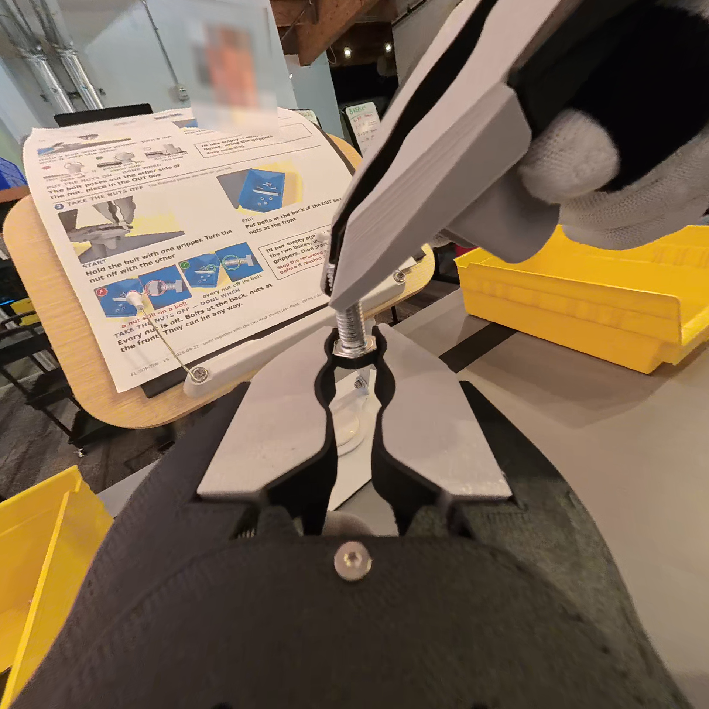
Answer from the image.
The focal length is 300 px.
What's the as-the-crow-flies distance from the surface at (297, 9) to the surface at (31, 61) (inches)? 165.4 in
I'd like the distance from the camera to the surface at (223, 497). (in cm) 6.2 cm
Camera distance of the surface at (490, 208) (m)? 0.084 m
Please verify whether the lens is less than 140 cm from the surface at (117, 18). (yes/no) no
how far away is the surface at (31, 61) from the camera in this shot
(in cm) 254.6 cm
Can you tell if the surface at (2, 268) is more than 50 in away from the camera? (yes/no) yes
